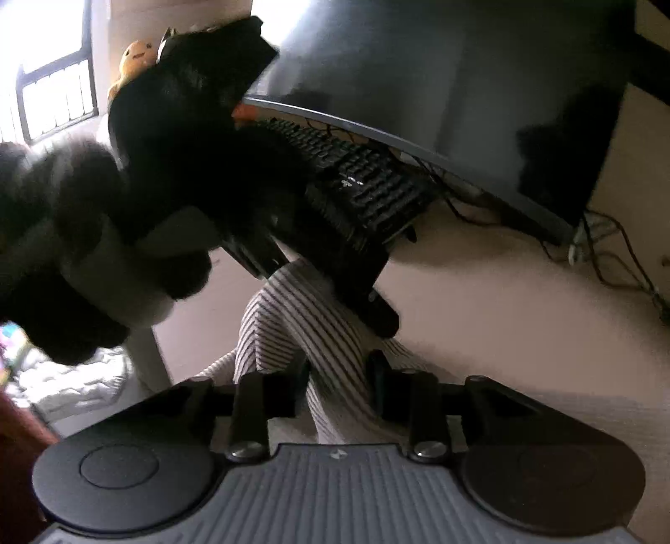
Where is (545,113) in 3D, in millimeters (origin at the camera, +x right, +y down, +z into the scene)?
(184, -153, 198)

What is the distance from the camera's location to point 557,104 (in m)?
0.189

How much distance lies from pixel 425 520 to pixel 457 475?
14 mm

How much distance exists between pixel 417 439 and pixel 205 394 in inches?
2.27

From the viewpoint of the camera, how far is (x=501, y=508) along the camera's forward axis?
35 mm

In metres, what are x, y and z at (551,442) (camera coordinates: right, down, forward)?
(0.046, 0.033, 0.049)

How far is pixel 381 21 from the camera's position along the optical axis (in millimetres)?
302

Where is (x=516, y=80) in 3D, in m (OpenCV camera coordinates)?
(0.170, -0.195, 0.210)

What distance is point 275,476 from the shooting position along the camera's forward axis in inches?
1.85

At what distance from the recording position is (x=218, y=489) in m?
0.042

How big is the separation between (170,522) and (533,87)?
34.4cm

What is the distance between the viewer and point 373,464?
0.051 metres

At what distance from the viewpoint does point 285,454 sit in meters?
0.054

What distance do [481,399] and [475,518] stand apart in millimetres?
43

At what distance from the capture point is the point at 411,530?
0.034m

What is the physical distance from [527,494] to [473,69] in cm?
34.3

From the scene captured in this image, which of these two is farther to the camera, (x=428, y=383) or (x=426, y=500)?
(x=428, y=383)

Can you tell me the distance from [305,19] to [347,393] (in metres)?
0.589

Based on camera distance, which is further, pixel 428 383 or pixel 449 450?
pixel 428 383

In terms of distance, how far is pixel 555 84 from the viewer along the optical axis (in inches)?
7.32

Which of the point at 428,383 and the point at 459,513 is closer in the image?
the point at 459,513
